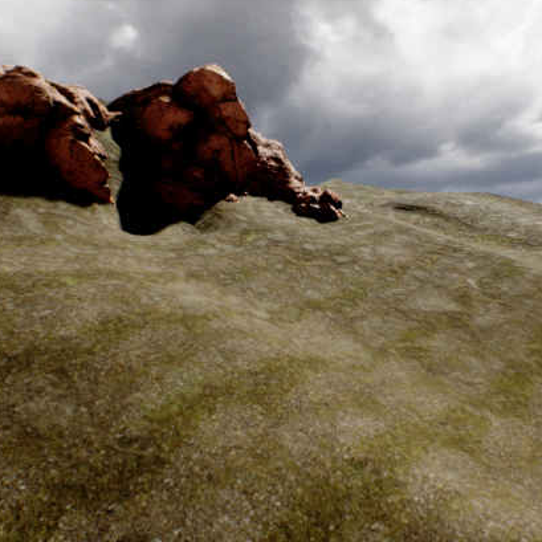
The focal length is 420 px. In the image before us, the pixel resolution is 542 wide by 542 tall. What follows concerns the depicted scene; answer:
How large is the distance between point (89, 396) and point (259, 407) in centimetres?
348

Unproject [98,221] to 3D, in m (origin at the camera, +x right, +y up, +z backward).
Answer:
(-7.15, 2.15, -18.51)

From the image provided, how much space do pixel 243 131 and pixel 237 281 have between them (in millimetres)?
13574

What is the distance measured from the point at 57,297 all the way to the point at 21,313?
0.97 meters

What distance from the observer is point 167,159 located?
25.0 meters

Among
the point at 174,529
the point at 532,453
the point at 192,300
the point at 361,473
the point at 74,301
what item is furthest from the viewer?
the point at 192,300

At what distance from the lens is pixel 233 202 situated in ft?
80.6

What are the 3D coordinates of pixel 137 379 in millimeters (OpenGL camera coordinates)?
(-2841, -2303, -9764)

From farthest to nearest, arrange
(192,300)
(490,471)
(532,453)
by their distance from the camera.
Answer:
1. (192,300)
2. (532,453)
3. (490,471)

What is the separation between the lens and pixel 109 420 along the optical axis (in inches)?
352

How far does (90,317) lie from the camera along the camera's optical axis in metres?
11.4

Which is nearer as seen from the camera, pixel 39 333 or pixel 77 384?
pixel 77 384

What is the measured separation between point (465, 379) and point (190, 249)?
11.7 metres

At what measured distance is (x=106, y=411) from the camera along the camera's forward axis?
912 centimetres

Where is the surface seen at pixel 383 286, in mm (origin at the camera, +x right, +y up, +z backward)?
(4775, -619, -17497)

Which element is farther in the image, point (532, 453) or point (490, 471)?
point (532, 453)

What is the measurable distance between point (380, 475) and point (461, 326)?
29.1 ft

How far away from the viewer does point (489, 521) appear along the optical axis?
6.93 metres

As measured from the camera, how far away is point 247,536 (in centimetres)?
714

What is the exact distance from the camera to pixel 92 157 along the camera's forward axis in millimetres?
19240

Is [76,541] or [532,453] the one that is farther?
[532,453]

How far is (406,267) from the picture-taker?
19.3 meters

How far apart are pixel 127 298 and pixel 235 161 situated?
15.9 m
